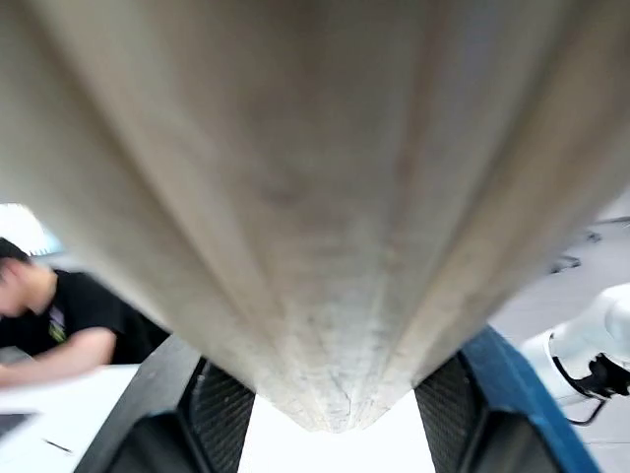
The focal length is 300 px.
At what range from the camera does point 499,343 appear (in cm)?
6.2

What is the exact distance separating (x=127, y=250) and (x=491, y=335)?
0.070 metres

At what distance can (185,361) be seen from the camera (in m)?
0.060

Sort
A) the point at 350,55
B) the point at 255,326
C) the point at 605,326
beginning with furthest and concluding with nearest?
the point at 605,326
the point at 255,326
the point at 350,55

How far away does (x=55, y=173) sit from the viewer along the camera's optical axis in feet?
0.123

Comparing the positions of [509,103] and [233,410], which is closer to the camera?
[509,103]

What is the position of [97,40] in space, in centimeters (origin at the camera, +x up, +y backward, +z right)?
(2.3, -3.2, -2.4)

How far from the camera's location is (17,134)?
35 millimetres

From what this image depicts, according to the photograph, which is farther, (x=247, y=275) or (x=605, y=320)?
(x=605, y=320)

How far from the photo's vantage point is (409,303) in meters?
0.052

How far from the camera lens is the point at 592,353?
0.905 ft

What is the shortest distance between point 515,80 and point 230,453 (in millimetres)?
85

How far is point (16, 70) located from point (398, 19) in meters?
0.042

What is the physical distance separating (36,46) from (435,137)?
0.149 feet

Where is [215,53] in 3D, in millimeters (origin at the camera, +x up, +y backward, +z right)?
(21, -31, -11)

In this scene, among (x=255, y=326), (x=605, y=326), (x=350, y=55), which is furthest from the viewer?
(x=605, y=326)

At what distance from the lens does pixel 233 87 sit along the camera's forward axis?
0.107 ft

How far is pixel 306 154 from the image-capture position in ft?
0.120

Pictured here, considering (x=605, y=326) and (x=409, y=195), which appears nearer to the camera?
(x=409, y=195)

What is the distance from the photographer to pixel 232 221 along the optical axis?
4.2 cm

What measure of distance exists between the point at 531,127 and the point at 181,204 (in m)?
0.046

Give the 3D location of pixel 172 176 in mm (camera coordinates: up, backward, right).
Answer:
(10, -39, -20)
